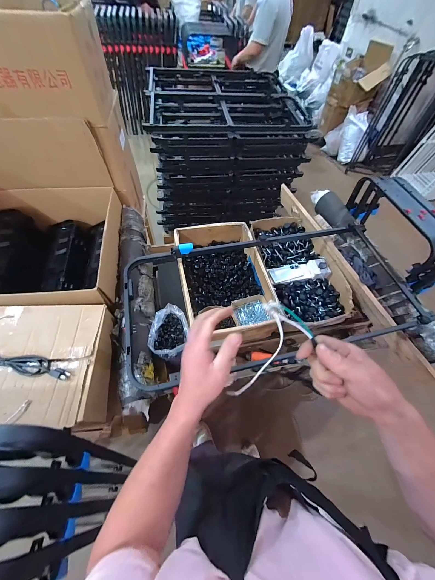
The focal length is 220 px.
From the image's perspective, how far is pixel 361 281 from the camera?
89.5 centimetres

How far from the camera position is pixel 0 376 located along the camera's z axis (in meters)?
0.588

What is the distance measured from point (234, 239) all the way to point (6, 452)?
1005mm

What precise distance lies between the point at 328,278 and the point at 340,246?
16.1 centimetres

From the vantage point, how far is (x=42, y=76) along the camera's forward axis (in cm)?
64.5

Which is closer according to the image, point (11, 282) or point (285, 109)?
point (11, 282)

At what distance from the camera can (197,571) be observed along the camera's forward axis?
225mm

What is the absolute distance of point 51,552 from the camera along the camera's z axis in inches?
17.93

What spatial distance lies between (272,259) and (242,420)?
98.5 centimetres

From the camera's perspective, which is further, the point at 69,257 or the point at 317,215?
the point at 317,215

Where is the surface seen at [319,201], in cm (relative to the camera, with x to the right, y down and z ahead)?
(57.1, -49.4, 121.6)

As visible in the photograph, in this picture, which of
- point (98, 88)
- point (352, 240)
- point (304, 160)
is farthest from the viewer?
point (304, 160)

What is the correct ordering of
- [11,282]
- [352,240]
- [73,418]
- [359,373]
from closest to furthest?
[359,373] → [73,418] → [11,282] → [352,240]

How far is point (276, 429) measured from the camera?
52.61 inches

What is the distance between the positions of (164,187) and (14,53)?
39.12 inches

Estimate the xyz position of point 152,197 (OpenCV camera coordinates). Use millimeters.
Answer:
(-683, -963, 2278)

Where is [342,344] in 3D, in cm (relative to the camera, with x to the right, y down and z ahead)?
(18.6, 8.1, 32.4)

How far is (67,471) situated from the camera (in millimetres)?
524

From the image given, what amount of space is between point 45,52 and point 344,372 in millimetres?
1066

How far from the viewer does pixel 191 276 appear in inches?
38.50

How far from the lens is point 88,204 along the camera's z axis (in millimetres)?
1190

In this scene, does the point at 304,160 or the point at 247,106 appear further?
the point at 247,106

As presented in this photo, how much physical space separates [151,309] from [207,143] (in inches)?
45.76
